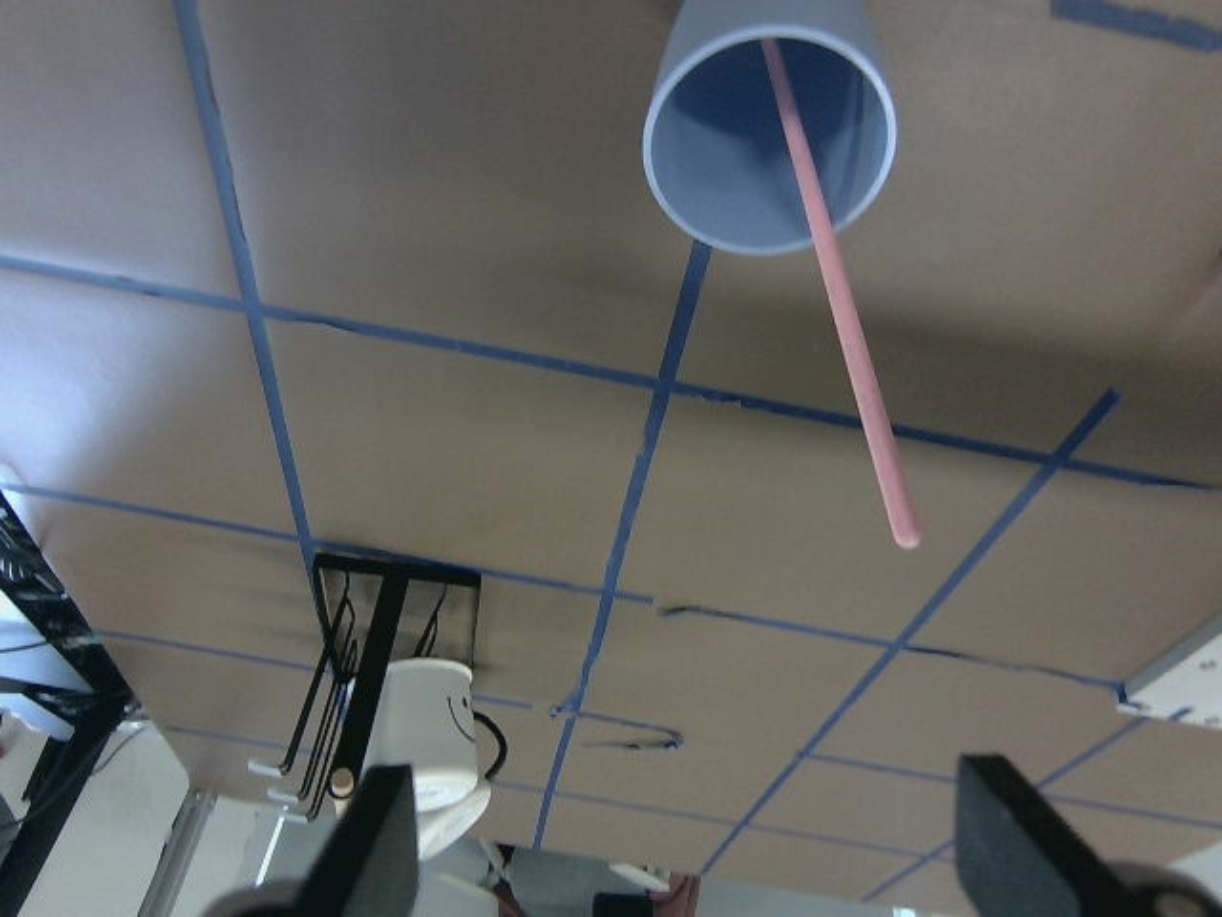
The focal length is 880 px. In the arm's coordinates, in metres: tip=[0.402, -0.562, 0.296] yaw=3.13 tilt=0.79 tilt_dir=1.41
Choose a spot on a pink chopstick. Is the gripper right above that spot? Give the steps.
Pink chopstick: at (905, 530)
Spot straight below the gripper: (738, 86)
Gap right in the image ≈ 0.056 m
Gap up in the image ≈ -0.042 m
Image right, in the arm's axes = (cos(yaw), sin(yaw)) = (cos(3.13), sin(3.13)) = (-1.000, 0.012)
Image up, in the arm's axes = (-sin(yaw), cos(yaw)) = (-0.012, -1.000)
Move = gap right × image right + gap up × image up = 0.056 × (-1.000, 0.012) + (-0.042) × (-0.012, -1.000) = (-0.055, 0.043) m
New position = tip + move = (0.402, -0.562) + (-0.055, 0.043) = (0.347, -0.519) m
Length of the move = √((-0.055)² + 0.043²) = 0.070 m
Lined up (within 0.02 m)? 0.070 ≥ 0.02, so no
